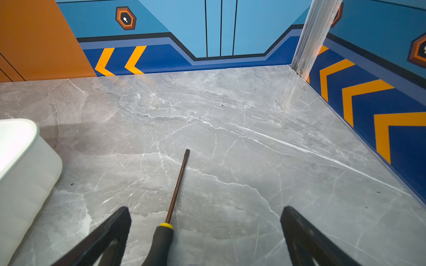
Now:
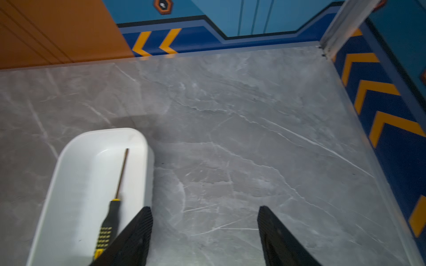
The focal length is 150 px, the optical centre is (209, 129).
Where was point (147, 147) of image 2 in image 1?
[33, 144]
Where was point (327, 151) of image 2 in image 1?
[326, 161]
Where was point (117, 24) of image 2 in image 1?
[77, 39]
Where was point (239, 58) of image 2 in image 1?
[208, 73]
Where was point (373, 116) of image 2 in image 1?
[371, 122]
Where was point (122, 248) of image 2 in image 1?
on the gripper
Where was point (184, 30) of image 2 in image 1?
[149, 48]
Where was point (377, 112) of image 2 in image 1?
[375, 116]
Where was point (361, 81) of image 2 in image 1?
[342, 90]
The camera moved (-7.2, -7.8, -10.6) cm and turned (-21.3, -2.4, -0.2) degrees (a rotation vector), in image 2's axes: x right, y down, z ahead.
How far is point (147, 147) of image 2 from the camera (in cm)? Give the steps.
In image 1: (33, 144)
Lens distortion: small
With the camera's turn undone = (33, 144) rotated by (21.3, 2.4, 0.2) degrees = (42, 87)
Disparity in x = 42 - 147 = -105 px
Pixels from centre = 42 - 209 = -167 px
Depth = (focal length · move right - pixels from centre · move ahead) / disparity = (150 · (-7.2) - (-167) · (-10.6)) / (-105) = (-1080 - 1770.2) / (-105) = -2850.2 / (-105) = 27.1 cm
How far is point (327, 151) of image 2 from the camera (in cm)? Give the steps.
In image 1: (326, 161)
Lens distortion: small
With the camera's turn undone = (326, 161) rotated by (21.3, 2.4, 0.2) degrees = (335, 105)
Disparity in y = 105 - 151 = -46 px
Pixels from centre = 105 - 129 = -24 px
Depth = (focal length · move down - pixels from centre · move ahead) / disparity = (150 · (-7.8) - (-24) · (-10.6)) / (-46) = (-1170 - 254.4) / (-46) = -1424.4 / (-46) = 31.0 cm
